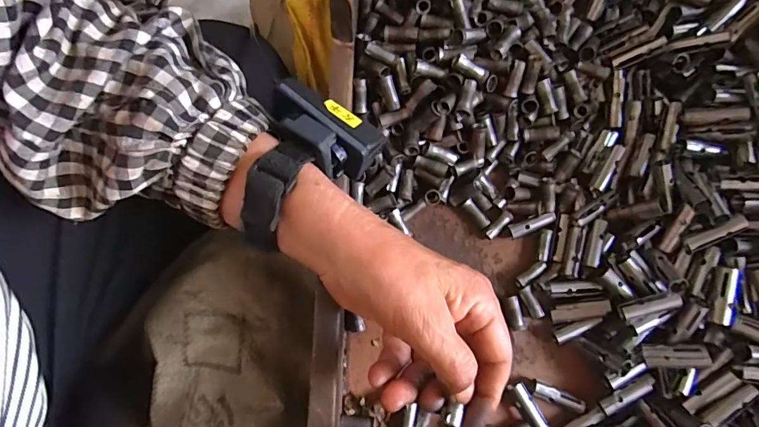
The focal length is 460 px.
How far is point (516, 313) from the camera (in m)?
0.33
